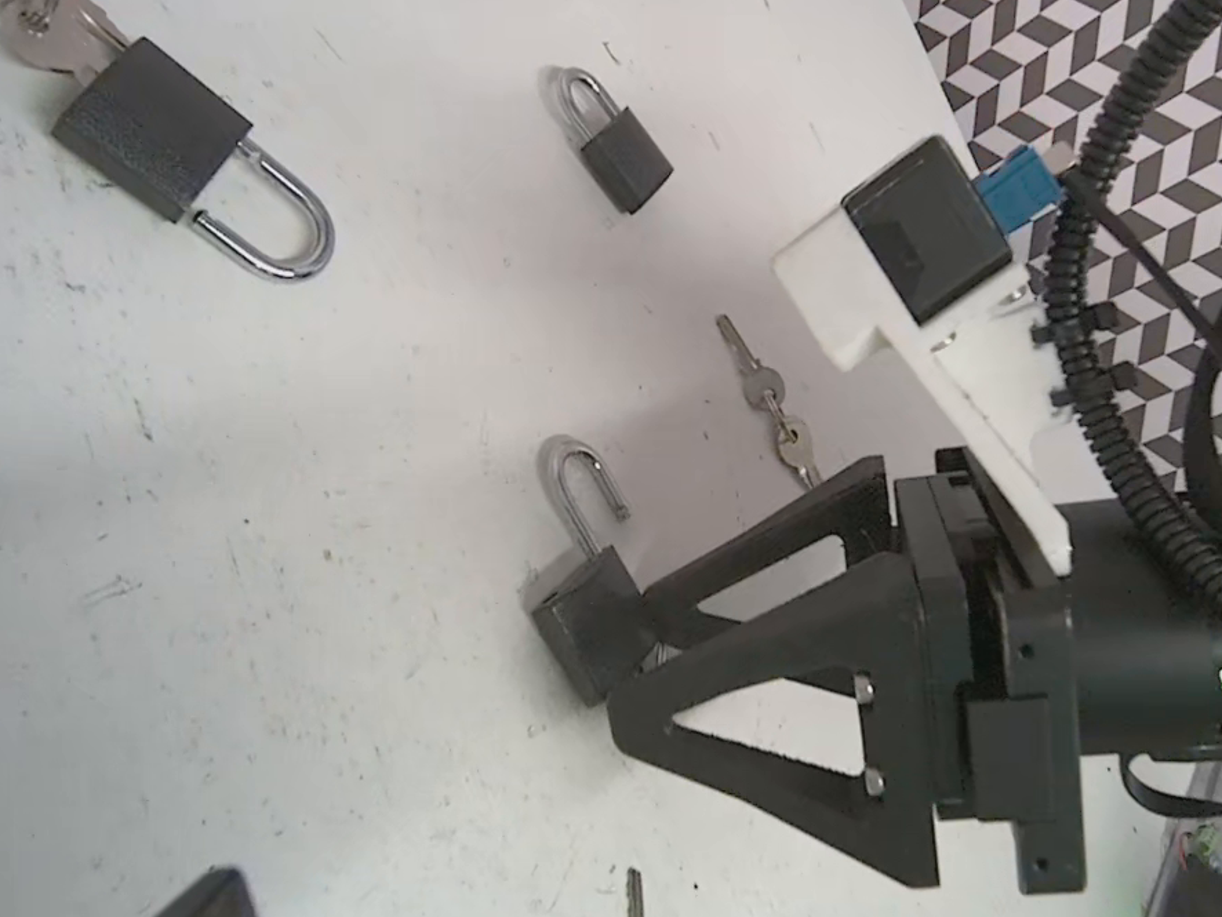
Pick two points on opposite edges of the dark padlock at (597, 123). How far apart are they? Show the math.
Actual size: about 5.5 cm
Edges: (560, 72), (651, 197)
Size in the image = sqrt((651 - 560)^2 + (197 - 72)^2) = 155 px
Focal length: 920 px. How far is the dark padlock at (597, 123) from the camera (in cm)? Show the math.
Depth = focal length * actual size / size in the image = 920 * 5.5 / 155 = 32.6 cm
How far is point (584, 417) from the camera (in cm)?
28.6
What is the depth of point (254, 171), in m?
0.233
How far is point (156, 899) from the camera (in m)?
0.163
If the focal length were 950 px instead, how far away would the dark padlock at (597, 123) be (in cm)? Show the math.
Depth = focal length * actual size / size in the image = 950 * 5.5 / 155 = 33.7 cm
